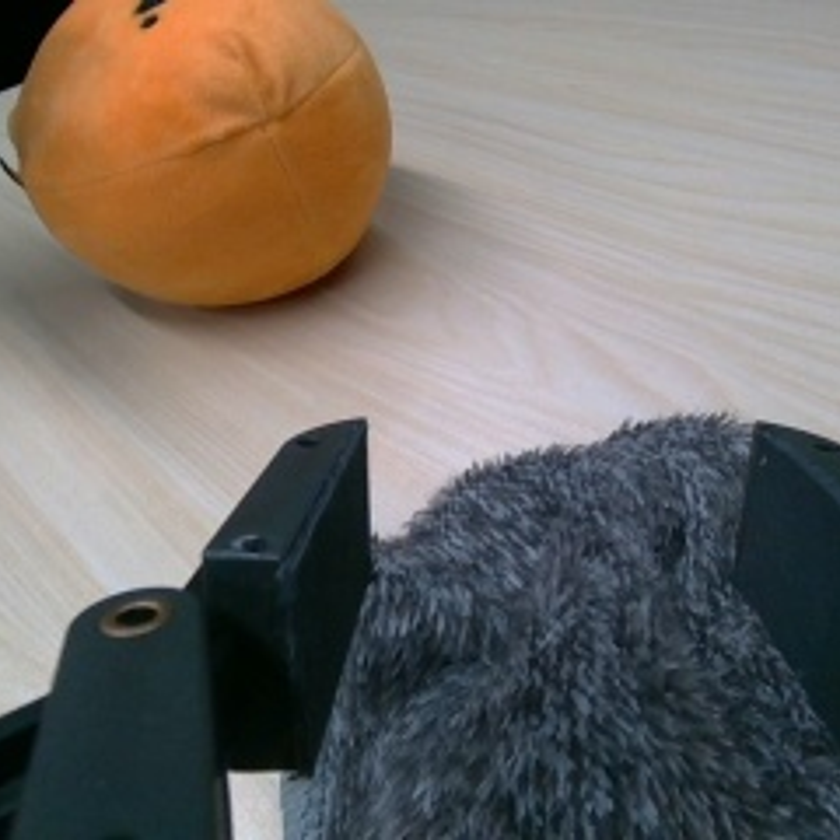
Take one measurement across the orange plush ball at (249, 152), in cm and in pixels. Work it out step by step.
Real size: about 11.7 cm
Edge pixels: (19, 152), (386, 152)
Apparent size = 386 - 19 = 367 px
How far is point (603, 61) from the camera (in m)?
0.41
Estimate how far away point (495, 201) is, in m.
0.32
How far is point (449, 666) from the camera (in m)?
0.14
